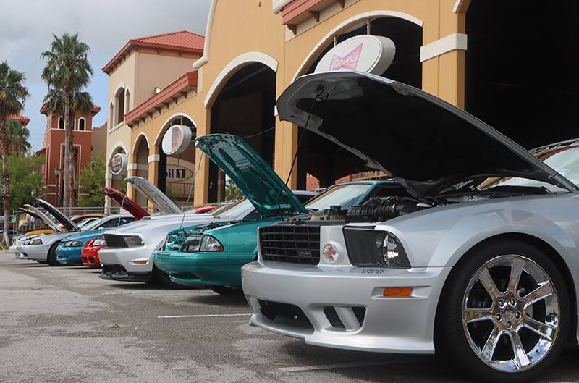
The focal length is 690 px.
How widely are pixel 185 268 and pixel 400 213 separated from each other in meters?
3.69

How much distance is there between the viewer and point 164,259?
8023 mm

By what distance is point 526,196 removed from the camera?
13.9 ft

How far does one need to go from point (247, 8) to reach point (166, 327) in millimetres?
16146

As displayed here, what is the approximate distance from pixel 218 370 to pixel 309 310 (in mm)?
768

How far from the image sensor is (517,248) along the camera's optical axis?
396 centimetres

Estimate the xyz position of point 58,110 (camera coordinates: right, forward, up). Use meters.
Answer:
(-13.20, 39.12, 4.63)

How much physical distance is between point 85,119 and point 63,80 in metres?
25.7

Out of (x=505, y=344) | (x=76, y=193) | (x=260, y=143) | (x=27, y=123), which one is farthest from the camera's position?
(x=27, y=123)

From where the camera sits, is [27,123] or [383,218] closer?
[383,218]

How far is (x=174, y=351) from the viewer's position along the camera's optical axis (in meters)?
4.93

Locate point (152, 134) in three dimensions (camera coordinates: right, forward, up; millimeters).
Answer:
(-6114, 30547, 2549)

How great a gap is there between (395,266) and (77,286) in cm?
773

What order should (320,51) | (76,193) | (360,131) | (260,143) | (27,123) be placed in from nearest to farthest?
(360,131)
(320,51)
(260,143)
(76,193)
(27,123)

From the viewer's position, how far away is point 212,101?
23.5 meters

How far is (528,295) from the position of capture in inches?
157

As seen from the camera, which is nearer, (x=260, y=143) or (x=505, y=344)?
(x=505, y=344)

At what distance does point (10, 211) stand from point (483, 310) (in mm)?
52413

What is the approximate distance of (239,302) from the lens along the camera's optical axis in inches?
322

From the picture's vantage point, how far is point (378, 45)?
13.1m

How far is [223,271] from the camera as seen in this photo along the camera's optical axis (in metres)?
7.50

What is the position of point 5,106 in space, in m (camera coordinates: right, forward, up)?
(-14.67, 35.38, 4.37)

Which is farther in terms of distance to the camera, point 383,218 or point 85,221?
point 85,221
